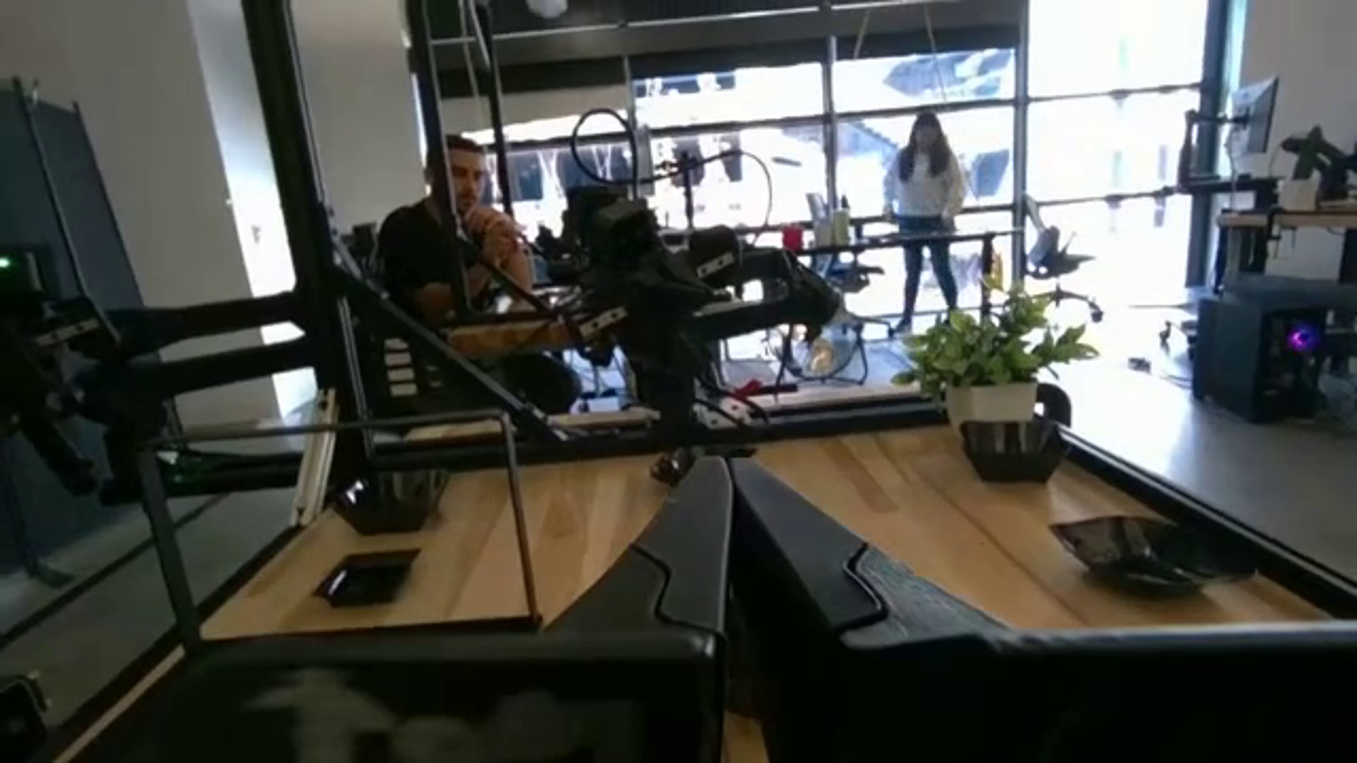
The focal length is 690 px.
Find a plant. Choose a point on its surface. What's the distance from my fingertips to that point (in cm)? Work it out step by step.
Where the fingertips would meet: pixel (743, 495), depth ≈ 10.9 cm
Plant: pixel (978, 350), depth ≈ 67.0 cm
Forward = object depth − fingertip depth = 67.0 − 10.9 = 56.1 cm
Right of the fingertips ≈ 28.3 cm
Down from the fingertips ≈ -4.5 cm
Total distance = √(forward² + right² + down²) = √(56.1² + 28.3² + (-4.5)²) = 63.0 cm
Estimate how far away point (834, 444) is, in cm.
75.0
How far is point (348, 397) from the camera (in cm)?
74.5
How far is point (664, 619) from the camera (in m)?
0.060
